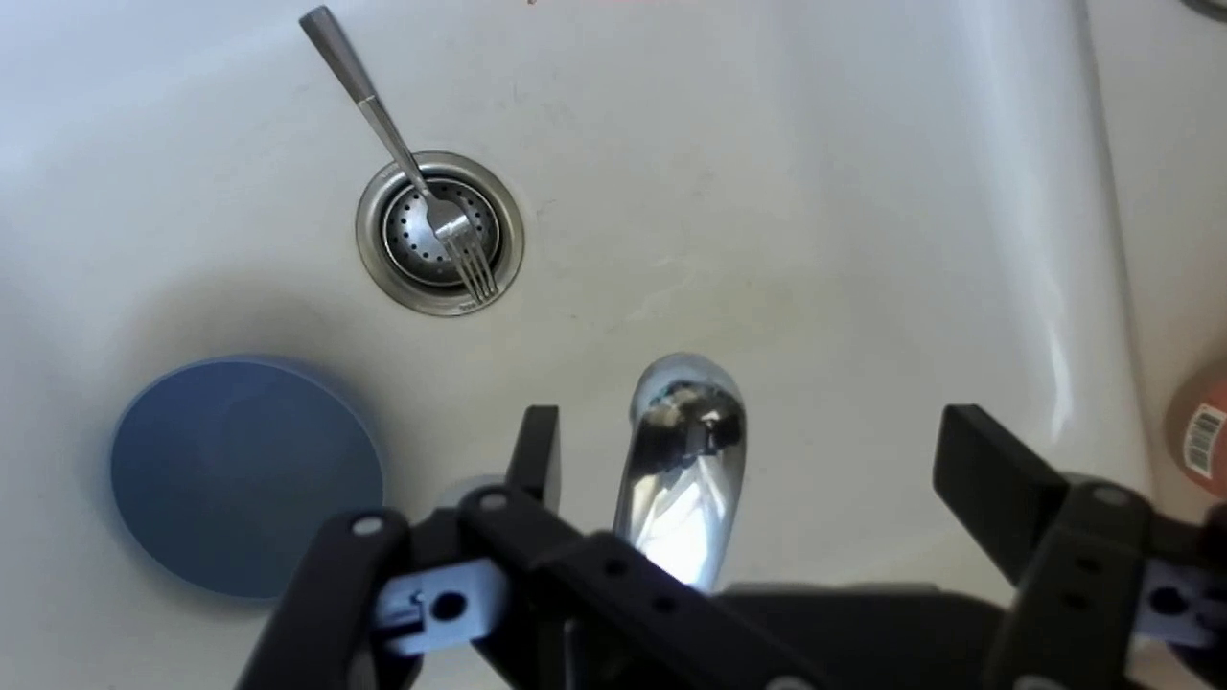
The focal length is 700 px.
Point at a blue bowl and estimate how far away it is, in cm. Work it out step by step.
Pixel: (244, 478)
Endpoints: (147, 551), (328, 389)
Apparent size = sqrt((328 - 147)**2 + (551 - 389)**2) = 243 px
Real size ~ 16.2 cm
Distance = focal length * real size / apparent size = 700 * 16.2 / 243 = 46.7 cm
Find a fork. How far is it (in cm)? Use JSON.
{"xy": [382, 125], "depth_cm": 45.9}
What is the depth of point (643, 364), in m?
0.518
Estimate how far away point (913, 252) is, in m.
0.465
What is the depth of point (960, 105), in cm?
41.0
